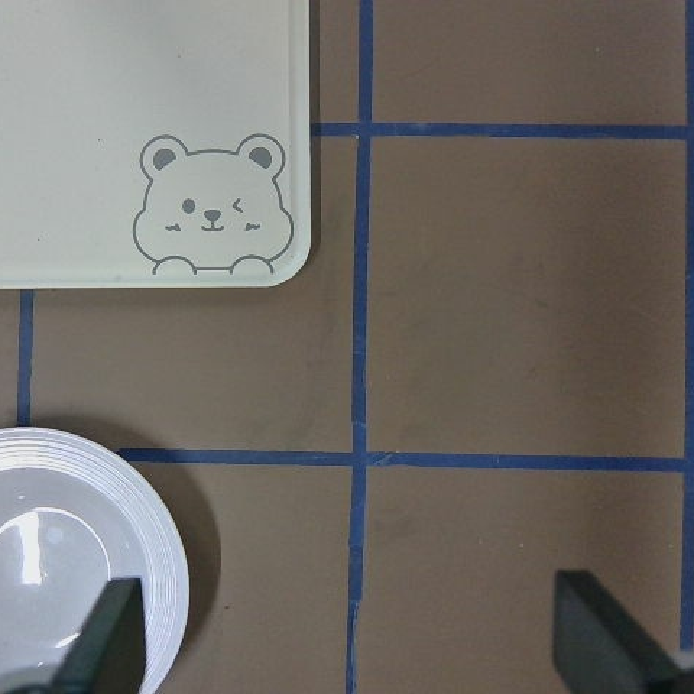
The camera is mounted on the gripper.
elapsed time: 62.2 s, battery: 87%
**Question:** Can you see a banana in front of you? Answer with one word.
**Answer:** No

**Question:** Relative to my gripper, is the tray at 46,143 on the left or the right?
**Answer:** left

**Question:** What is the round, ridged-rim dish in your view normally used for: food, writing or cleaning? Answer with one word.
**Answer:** Food

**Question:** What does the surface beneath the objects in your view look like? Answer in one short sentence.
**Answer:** It is a flat brown surface marked with a grid of blue lines.

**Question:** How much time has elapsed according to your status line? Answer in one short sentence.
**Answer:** The elapsed time is 62.2 s.

